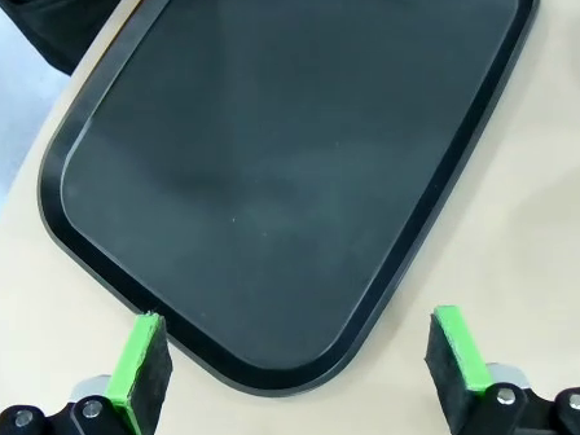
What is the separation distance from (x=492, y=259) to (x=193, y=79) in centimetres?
23.0

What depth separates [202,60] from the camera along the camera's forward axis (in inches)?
12.48

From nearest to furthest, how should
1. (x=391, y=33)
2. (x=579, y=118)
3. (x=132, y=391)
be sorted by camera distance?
(x=132, y=391), (x=579, y=118), (x=391, y=33)

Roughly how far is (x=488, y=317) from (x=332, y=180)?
0.398ft

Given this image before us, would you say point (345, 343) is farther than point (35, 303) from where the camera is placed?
No

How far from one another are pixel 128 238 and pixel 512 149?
0.25 m

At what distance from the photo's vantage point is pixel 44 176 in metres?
0.33

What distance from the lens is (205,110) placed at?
1.012ft

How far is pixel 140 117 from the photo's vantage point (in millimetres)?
322

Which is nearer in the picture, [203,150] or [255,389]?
[255,389]

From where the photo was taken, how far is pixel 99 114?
33.3cm

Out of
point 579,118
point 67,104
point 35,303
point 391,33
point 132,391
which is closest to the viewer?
point 132,391

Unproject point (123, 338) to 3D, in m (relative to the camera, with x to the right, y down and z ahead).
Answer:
(-0.112, 0.083, 0.298)

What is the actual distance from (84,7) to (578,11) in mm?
423

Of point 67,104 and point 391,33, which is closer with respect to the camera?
point 391,33

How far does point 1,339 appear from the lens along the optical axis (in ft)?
1.08

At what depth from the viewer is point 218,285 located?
0.28 m

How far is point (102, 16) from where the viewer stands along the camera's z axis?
0.41 metres

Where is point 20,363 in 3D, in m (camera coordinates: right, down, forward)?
(-0.215, 0.118, 0.319)

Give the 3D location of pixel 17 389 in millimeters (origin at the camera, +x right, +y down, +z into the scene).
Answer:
(-219, 140, 316)

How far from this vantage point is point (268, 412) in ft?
0.87

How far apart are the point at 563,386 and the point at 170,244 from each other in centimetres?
25.6

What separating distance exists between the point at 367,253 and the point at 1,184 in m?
1.67
